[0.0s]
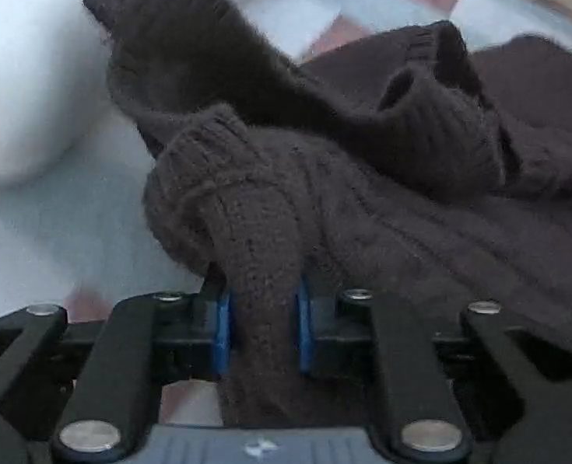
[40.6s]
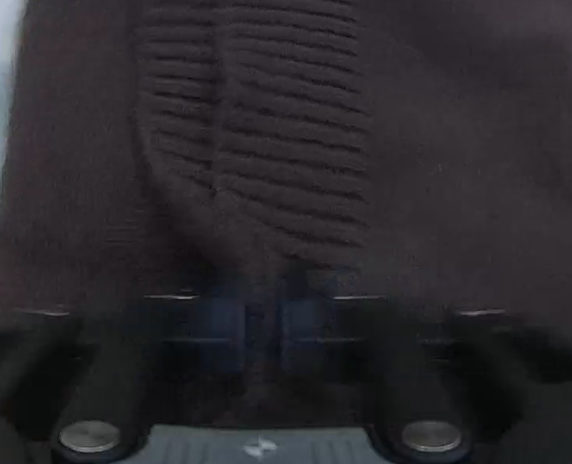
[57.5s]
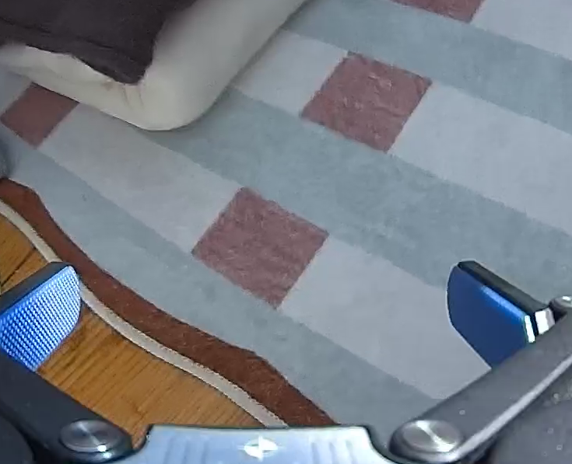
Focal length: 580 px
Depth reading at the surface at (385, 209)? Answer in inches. 13.5 inches
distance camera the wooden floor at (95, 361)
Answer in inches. 13.1 inches
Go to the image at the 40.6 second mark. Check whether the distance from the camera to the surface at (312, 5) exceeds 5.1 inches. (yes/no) yes
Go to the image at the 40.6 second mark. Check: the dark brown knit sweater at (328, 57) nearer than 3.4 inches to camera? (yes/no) no
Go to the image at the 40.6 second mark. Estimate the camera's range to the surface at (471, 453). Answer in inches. 2.6 inches
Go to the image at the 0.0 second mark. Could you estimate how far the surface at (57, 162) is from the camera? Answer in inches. 10.8 inches
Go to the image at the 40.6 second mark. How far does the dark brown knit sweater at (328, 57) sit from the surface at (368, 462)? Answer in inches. 5.3 inches
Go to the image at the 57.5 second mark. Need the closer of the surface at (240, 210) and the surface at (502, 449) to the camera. the surface at (502, 449)
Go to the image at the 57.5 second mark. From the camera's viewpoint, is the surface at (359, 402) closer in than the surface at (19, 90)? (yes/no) yes
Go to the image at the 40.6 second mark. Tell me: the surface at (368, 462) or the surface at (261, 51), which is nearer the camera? the surface at (368, 462)
